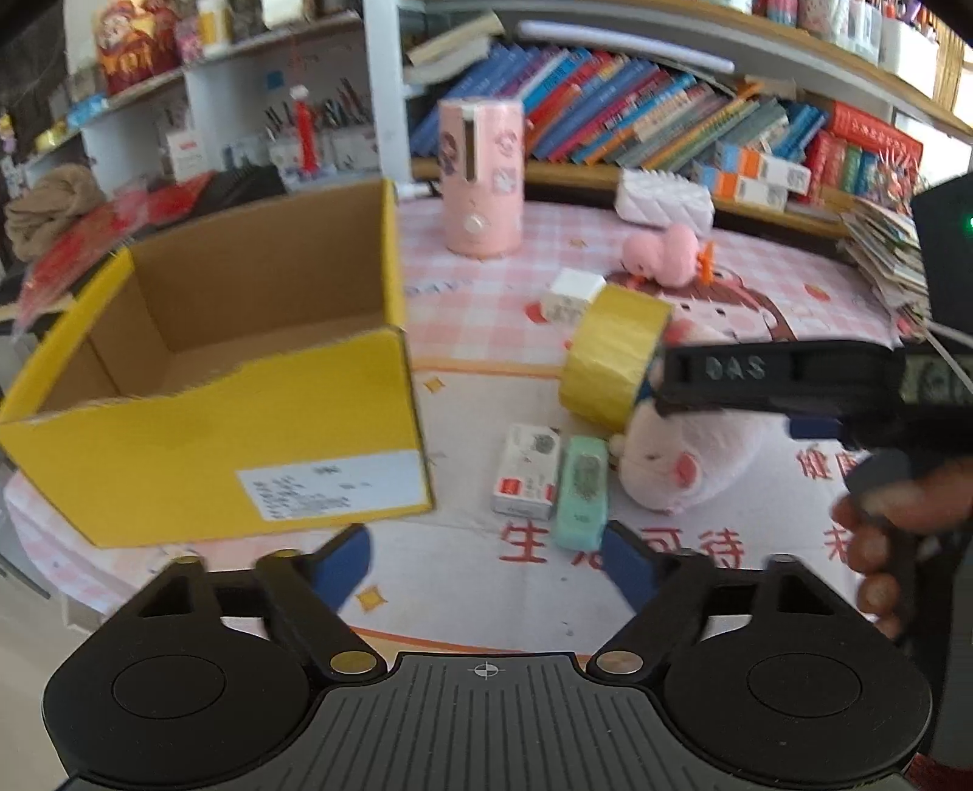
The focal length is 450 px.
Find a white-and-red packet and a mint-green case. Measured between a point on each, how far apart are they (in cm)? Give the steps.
White-and-red packet: pixel (525, 469), depth ≈ 24.4 cm
Mint-green case: pixel (584, 487), depth ≈ 23.1 cm
Gap across the image ≈ 3.1 cm
Depth gap = 24.4 - 23.1 = 1.3 cm
Distance = sqrt(gap across the image^2 + depth gap^2) = sqrt(3.1^2 + 1.3^2) = 3.4 cm
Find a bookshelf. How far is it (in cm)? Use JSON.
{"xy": [669, 116], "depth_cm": 52.0}
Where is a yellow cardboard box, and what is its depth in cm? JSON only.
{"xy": [231, 449], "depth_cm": 17.9}
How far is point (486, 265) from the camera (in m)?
0.439
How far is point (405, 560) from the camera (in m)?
0.223
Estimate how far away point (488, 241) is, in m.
0.438
